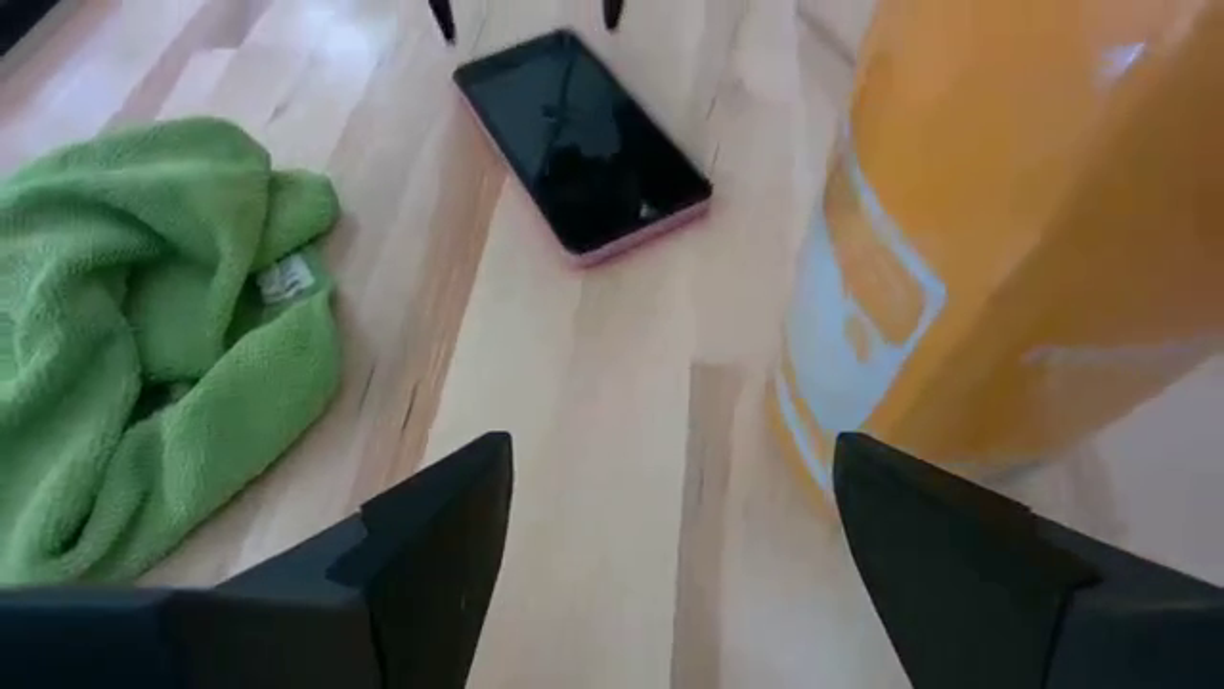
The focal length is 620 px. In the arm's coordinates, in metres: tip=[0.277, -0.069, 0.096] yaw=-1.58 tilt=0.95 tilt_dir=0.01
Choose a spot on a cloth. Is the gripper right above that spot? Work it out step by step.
Cloth: at (155, 345)
Going straight down, the gripper lands at: (657, 598)
Gap right in the image ≈ -0.183 m
Gap up in the image ≈ 0.083 m
Image right, in the arm's axes = (cos(yaw), sin(yaw)) = (cos(-1.58), sin(-1.58)) = (-0.009, -1.000)
Image up, in the arm's axes = (-sin(yaw), cos(yaw)) = (1.000, -0.009)
Move = gap right × image right + gap up × image up = -0.183 × (-0.009, -1.000) + 0.083 × (1.000, -0.009) = (0.085, 0.182) m
New position = tip + move = (0.277, -0.069) + (0.085, 0.182) = (0.362, 0.113) m
Distance to move = √(0.085² + 0.182²) = 0.201 m
Lined up (within 0.02 m)? 0.201 ≥ 0.02, so no
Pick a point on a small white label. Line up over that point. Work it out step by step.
Small white label: at (287, 282)
Going straight down, the gripper lands at: (657, 598)
Gap right in the image ≈ -0.154 m
Gap up in the image ≈ 0.127 m
Image right, in the arm's axes = (cos(yaw), sin(yaw)) = (cos(-1.58), sin(-1.58)) = (-0.009, -1.000)
Image up, in the arm's axes = (-sin(yaw), cos(yaw)) = (1.000, -0.009)
Move = gap right × image right + gap up × image up = -0.154 × (-0.009, -1.000) + 0.127 × (1.000, -0.009) = (0.128, 0.153) m
New position = tip + move = (0.277, -0.069) + (0.128, 0.153) = (0.405, 0.084) m
Distance to move = √(0.128² + 0.153²) = 0.199 m
Already lined up (within 0.02 m)? 0.199 ≥ 0.02, so no
